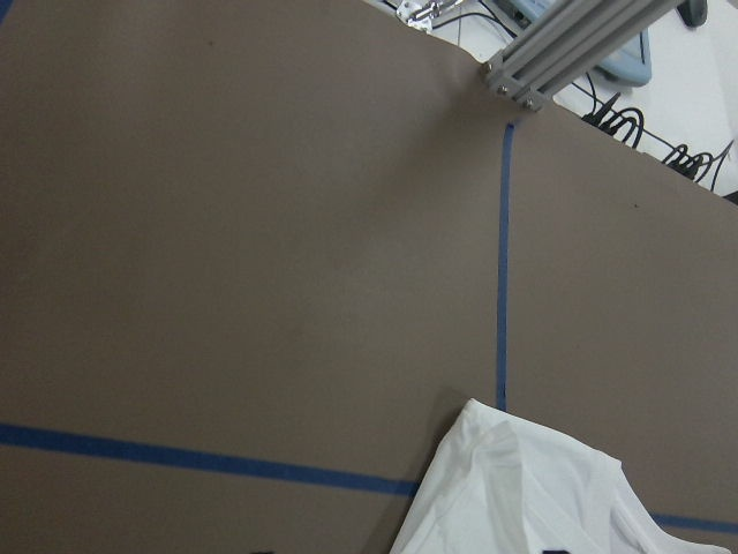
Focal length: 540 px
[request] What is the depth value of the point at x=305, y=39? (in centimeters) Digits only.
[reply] 42.7
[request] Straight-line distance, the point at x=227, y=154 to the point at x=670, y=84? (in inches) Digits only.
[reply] 33.6
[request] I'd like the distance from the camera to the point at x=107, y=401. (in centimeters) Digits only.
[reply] 28.8
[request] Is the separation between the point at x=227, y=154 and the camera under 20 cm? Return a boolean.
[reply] false
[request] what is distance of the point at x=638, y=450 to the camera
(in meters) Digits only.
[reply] 0.471
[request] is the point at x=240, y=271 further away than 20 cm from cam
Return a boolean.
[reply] true
